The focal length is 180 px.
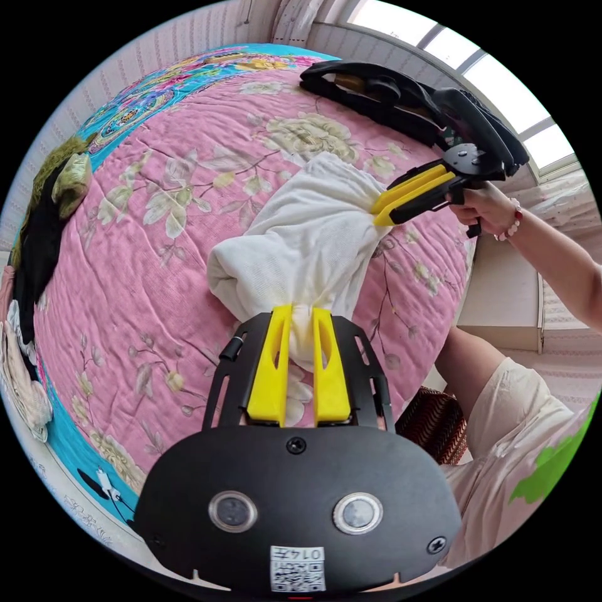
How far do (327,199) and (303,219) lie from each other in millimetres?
55

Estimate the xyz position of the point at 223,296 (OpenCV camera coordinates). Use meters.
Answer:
(-0.091, -0.011, 0.190)

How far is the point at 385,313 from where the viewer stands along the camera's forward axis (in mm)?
243

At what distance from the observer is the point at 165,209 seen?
0.625 ft

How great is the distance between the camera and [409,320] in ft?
0.823

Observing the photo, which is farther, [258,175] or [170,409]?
[258,175]

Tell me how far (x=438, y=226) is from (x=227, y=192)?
40.0 cm

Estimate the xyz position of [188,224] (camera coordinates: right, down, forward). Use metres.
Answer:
(-0.159, -0.114, 0.199)

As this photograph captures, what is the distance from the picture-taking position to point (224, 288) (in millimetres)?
188

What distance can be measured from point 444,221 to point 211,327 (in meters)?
0.488

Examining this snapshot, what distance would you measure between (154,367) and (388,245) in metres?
0.382

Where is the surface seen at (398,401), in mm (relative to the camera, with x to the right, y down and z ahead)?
(162, 160, 245)

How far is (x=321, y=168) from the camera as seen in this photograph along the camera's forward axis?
23.4cm

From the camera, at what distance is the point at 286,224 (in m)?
0.213

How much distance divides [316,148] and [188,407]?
464 mm

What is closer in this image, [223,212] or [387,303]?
[223,212]

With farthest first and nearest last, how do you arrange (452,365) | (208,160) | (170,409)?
(452,365) → (208,160) → (170,409)

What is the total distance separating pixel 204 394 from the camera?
0.596ft

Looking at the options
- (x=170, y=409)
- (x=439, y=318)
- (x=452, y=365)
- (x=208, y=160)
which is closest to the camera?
(x=170, y=409)

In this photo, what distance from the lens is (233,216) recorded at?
21.3 cm

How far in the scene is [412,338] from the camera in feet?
0.820

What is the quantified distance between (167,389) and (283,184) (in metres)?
0.333

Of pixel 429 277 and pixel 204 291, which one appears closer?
pixel 204 291
